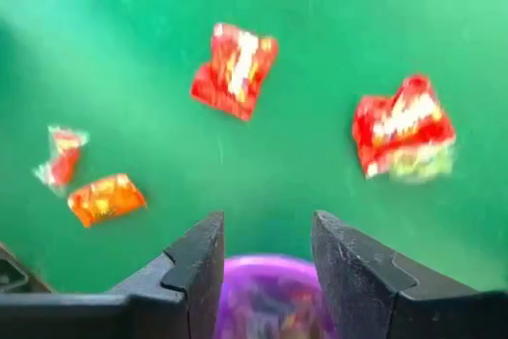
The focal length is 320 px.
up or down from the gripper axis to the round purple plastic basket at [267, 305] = down
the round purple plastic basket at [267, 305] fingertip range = 20 cm
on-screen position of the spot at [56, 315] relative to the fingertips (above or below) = below
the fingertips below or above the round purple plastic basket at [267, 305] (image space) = above
